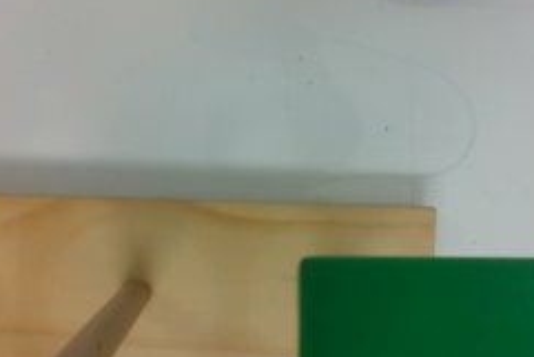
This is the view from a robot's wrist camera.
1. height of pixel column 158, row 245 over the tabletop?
20 millimetres
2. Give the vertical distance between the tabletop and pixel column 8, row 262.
20 millimetres
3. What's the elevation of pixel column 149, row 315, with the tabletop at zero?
19 millimetres
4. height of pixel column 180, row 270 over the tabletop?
20 millimetres
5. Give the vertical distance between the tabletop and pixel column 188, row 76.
0 millimetres
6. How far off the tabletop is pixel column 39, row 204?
20 millimetres
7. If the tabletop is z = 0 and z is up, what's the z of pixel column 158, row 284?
20 millimetres
